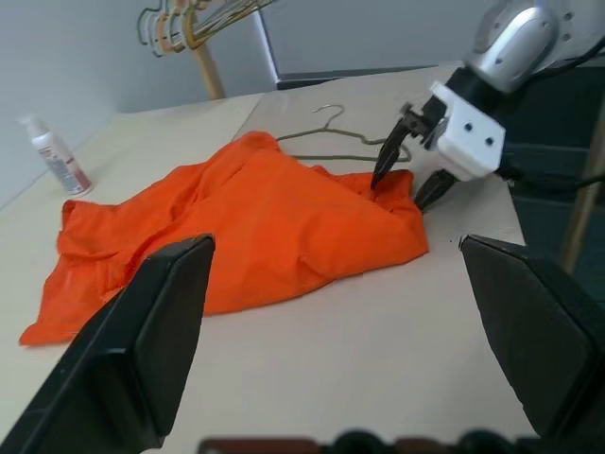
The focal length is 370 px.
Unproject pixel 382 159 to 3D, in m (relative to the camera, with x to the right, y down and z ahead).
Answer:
(0.083, -0.067, 0.367)

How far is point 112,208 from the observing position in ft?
1.660

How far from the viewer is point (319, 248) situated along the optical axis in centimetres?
31.9

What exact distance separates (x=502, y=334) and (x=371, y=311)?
0.212m

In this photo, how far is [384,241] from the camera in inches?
12.41

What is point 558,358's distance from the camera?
6.6cm

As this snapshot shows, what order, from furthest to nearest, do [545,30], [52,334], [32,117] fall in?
[32,117]
[52,334]
[545,30]

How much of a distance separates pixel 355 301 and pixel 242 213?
15.8 centimetres

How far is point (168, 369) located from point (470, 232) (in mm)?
316

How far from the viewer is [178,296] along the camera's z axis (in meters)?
0.075

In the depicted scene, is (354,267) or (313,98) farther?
(313,98)

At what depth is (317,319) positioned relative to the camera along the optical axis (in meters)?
0.299

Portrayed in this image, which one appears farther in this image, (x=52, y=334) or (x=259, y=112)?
(x=259, y=112)

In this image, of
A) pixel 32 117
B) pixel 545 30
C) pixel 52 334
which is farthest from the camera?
pixel 32 117

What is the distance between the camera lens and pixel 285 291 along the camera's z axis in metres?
0.311

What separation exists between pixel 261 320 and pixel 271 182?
0.154m

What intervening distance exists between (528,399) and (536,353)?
0.42 inches

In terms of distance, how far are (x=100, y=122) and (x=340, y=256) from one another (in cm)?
75.1

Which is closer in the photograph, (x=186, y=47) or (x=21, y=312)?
(x=21, y=312)

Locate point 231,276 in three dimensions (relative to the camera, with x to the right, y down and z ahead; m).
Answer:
(-0.057, 0.042, 0.322)

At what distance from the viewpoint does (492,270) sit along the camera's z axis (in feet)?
0.291

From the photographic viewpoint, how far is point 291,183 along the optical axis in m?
0.386

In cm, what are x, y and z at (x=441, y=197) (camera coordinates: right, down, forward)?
(14.7, -3.1, 37.8)
